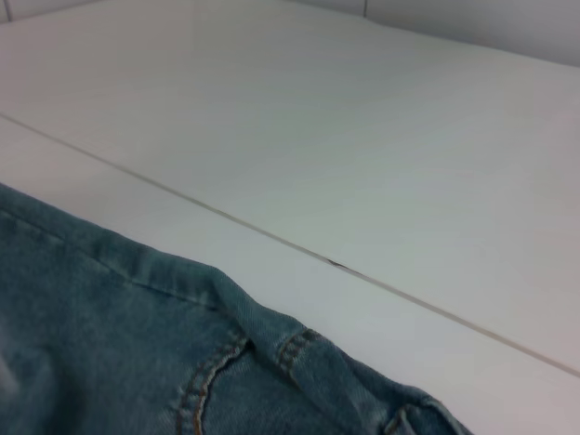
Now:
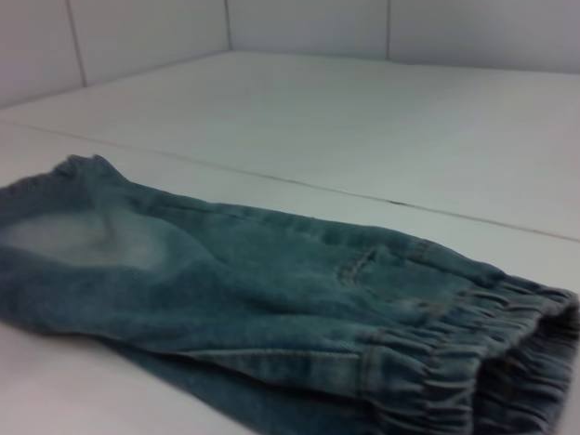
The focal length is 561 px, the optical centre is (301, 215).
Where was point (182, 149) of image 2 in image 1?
[99, 139]
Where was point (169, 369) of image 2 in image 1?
out of view
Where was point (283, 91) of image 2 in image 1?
[240, 52]
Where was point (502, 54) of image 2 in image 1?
[494, 28]
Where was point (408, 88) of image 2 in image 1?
[382, 65]
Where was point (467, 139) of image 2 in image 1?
[437, 161]
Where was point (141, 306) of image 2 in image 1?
out of view
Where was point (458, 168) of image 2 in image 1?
[419, 211]
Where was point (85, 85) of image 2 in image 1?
[9, 18]
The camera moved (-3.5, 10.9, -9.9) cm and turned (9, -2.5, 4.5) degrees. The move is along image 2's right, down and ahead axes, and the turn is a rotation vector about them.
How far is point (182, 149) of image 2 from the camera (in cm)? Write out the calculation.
Match in image 1: (99, 139)
Lens distortion: small
Without the rotation = (99, 139) rotated by (-9, 2.5, -4.5) degrees = (126, 243)
Disparity in y = 243 − 149 = 94 px
Pixels from centre = 243 − 215 = 28 px
Depth = (focal length × move down − pixels from centre × move ahead) ÷ disparity = (561 × 10.9 − 28 × (-9.9)) ÷ 94 = (6114.9 − (-277.2)) ÷ 94 = 6392.1 ÷ 94 = 68.0 cm
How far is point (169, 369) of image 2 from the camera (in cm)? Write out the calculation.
Match in image 1: out of view, so can't triangulate
Depth by eye ≈ 30.5 cm
